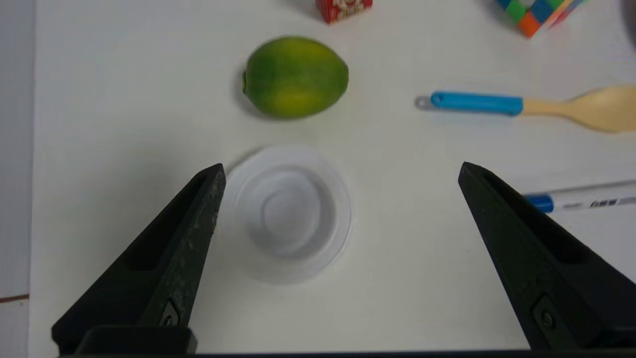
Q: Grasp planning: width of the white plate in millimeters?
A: 110
